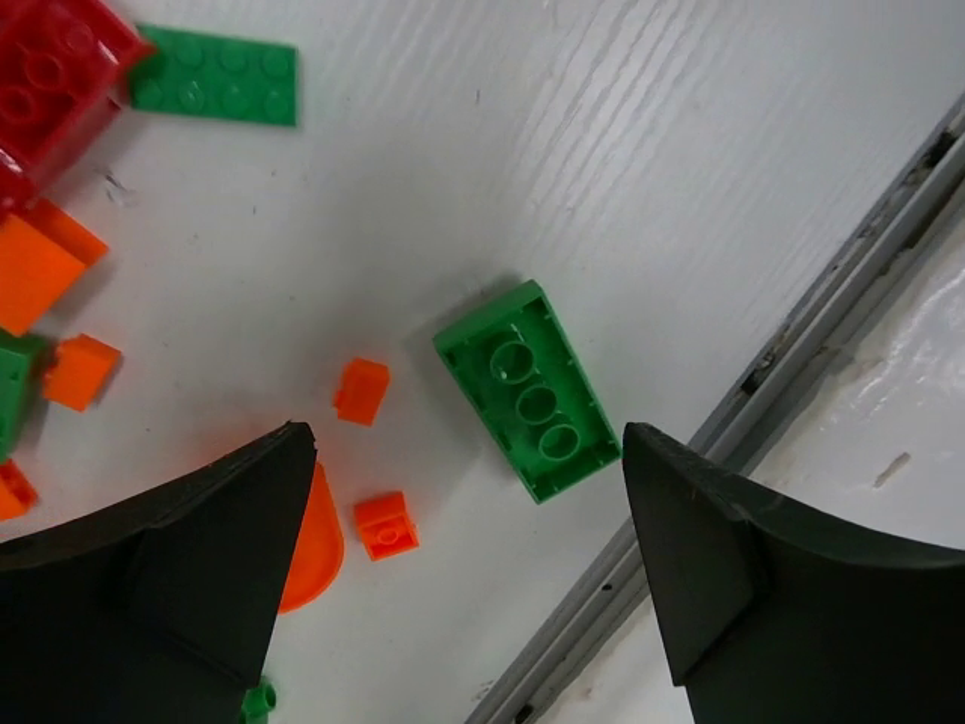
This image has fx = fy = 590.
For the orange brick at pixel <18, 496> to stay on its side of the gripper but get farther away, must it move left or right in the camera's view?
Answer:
left
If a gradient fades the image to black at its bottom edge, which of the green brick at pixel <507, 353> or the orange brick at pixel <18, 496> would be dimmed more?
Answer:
the orange brick
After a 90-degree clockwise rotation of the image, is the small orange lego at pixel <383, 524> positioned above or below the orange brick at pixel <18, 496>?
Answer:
below
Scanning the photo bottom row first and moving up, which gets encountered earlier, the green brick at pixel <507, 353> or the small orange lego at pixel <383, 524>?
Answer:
the small orange lego
